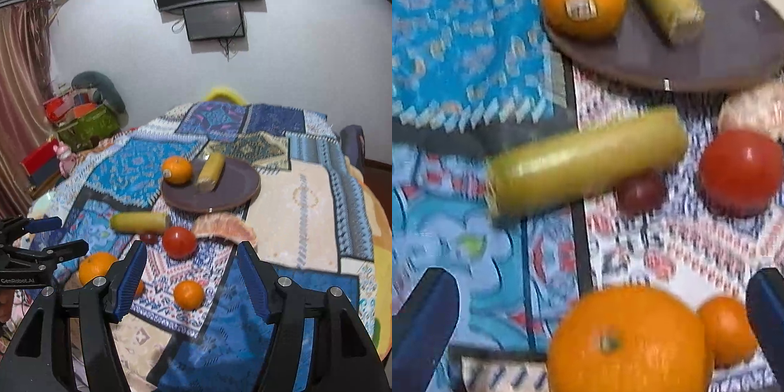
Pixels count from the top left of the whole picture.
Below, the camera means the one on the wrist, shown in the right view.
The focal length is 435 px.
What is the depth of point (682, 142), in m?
0.23
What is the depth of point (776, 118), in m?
0.26
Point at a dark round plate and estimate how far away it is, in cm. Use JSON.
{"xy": [716, 50], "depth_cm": 31.5}
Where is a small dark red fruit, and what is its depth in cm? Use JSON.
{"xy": [642, 192], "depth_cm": 23.0}
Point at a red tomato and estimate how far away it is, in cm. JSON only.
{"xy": [742, 171], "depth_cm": 21.7}
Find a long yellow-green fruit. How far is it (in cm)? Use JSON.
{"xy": [586, 160], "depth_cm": 22.2}
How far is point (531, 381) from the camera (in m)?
0.17
